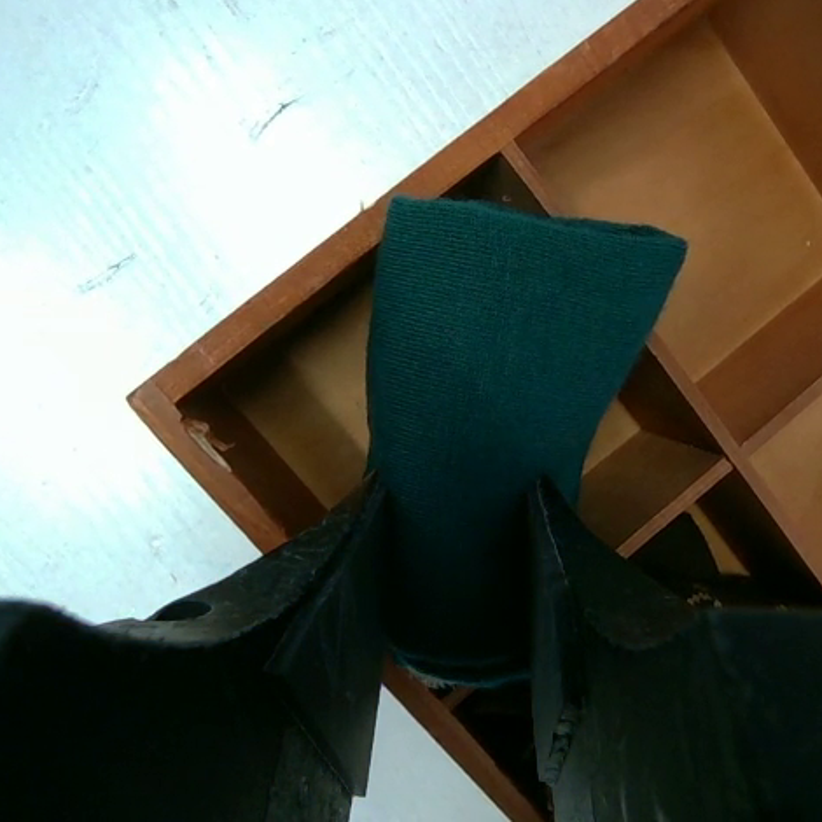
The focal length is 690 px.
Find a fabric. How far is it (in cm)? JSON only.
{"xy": [515, 315], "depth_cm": 12.0}
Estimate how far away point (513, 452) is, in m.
0.13
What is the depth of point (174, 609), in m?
0.08
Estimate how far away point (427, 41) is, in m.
0.17
